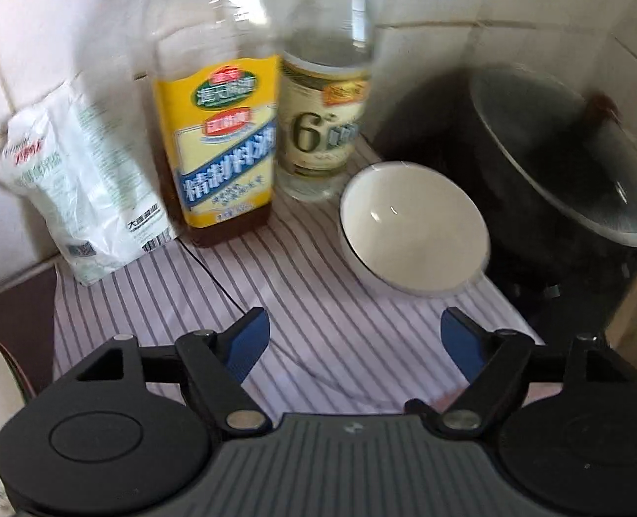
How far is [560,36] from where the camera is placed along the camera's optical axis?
17.83 inches

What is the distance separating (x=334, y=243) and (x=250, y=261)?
0.238 feet

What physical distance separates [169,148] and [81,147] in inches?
2.63

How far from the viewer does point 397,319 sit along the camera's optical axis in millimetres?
287

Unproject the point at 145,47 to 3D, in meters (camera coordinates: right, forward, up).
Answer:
(-0.114, 0.189, 0.131)

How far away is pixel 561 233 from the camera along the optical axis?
0.262 m

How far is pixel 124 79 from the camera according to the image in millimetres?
196

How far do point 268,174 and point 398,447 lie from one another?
0.231 m

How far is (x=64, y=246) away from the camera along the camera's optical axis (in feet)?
0.724

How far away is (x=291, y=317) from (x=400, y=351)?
8.7 cm

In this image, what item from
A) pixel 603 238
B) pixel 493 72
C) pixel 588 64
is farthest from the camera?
pixel 588 64

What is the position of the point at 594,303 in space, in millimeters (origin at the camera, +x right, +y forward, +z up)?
(364, 389, -69)

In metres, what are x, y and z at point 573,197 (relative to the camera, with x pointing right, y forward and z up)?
(0.204, 0.243, 0.047)

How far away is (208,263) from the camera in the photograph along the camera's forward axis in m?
0.288

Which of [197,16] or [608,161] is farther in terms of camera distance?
[608,161]

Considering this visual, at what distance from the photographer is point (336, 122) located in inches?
9.97

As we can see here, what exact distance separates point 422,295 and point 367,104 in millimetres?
229

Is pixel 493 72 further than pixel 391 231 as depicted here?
Yes

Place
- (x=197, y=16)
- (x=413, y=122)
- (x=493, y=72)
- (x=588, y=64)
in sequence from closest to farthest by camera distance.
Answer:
(x=197, y=16) → (x=493, y=72) → (x=413, y=122) → (x=588, y=64)

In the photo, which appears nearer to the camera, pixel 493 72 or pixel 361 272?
pixel 361 272

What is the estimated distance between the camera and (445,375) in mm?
267

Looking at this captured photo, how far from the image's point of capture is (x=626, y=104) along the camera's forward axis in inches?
24.37

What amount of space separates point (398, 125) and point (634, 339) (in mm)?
963
